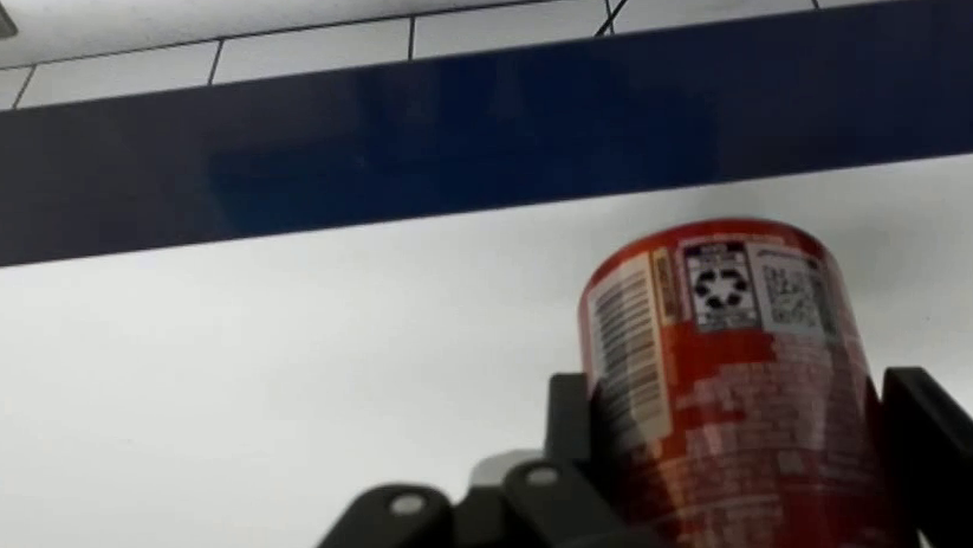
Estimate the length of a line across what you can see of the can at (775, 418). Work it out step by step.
True span: about 4.7 cm
Opposite edges: (614, 462), (871, 393)
Apparent span = sqrt((871 - 614)^2 + (462 - 393)^2) = 266 px
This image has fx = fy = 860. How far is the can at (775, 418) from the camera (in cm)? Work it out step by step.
Depth = focal length * true span / apparent span = 860 * 4.7 / 266 = 15.2 cm
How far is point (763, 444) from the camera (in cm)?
13.7
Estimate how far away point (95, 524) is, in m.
0.347
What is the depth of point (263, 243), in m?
0.237
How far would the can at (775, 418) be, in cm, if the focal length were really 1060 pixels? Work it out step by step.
Depth = focal length * true span / apparent span = 1060 * 4.7 / 266 = 18.7 cm
